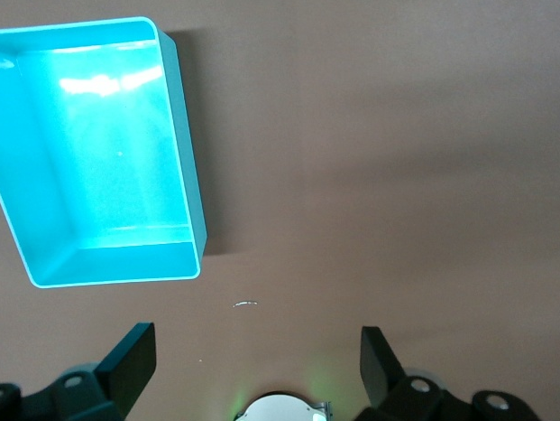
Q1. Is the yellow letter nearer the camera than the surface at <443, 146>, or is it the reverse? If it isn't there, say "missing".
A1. missing

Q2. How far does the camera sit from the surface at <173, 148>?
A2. That's 20.5 in.

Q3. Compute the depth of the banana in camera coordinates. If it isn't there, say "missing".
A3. missing

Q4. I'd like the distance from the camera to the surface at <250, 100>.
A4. Maybe 19.5 in.

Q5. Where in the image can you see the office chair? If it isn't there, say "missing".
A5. missing

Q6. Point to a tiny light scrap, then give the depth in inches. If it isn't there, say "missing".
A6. <244, 303>, 24.3 in

